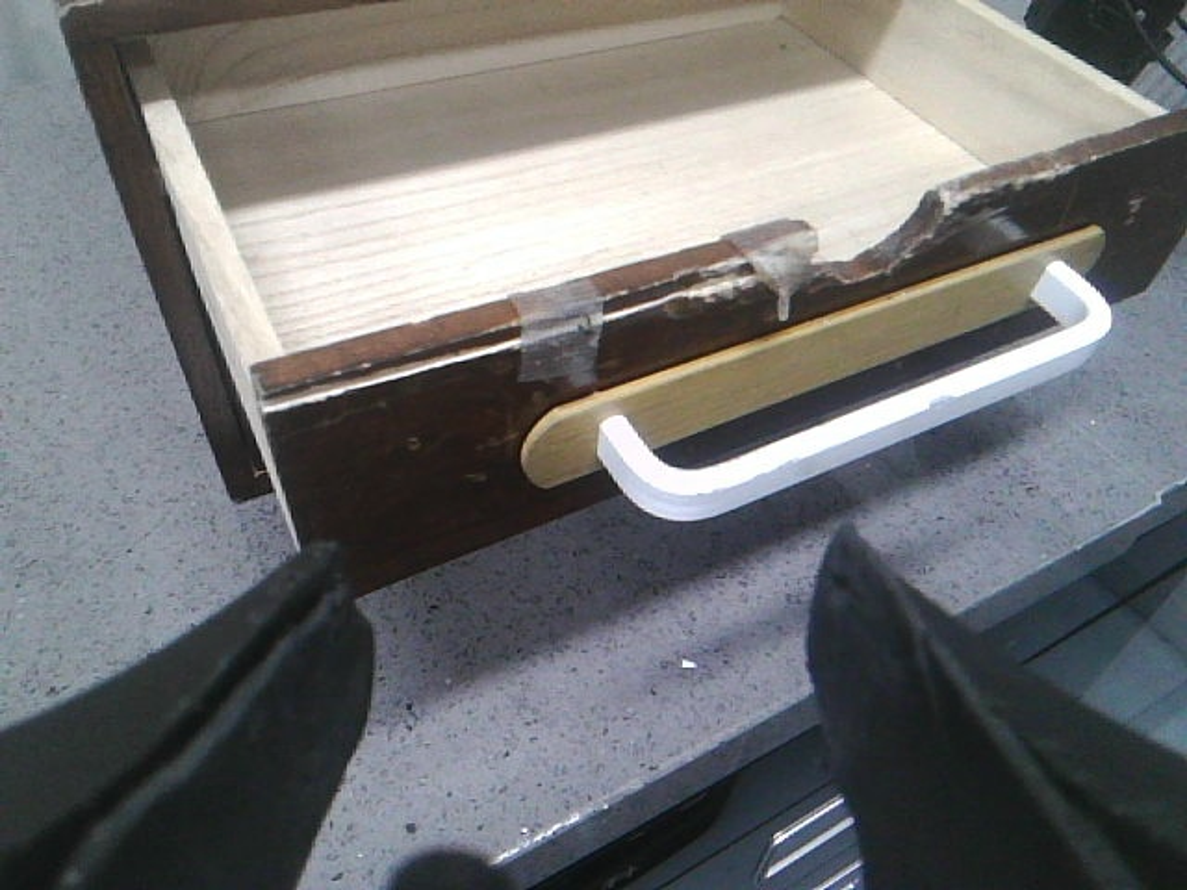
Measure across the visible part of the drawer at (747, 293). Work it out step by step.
True size ≈ 34.1 cm
Edge pixels: (158, 293), (1132, 293)
Apparent size = 1132 − 158 = 974 px
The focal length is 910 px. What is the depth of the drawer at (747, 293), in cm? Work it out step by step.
Depth = focal length × true size ÷ apparent size = 910 × 34.1 ÷ 974 = 31.9 cm
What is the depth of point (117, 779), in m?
0.065
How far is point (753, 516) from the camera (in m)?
0.398
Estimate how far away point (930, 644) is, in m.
0.086
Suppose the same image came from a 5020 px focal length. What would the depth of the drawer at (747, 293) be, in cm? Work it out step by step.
Depth = focal length × true size ÷ apparent size = 5020 × 34.1 ÷ 974 = 175.8 cm
